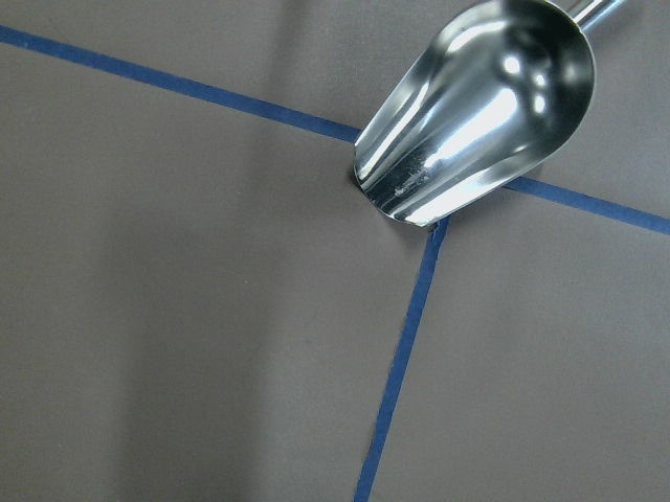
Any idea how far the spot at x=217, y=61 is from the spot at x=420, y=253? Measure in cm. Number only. 18.3
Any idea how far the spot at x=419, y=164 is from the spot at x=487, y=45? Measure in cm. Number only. 8.1
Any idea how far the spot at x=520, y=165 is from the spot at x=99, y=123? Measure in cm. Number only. 26.7
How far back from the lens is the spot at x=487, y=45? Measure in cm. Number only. 29.2
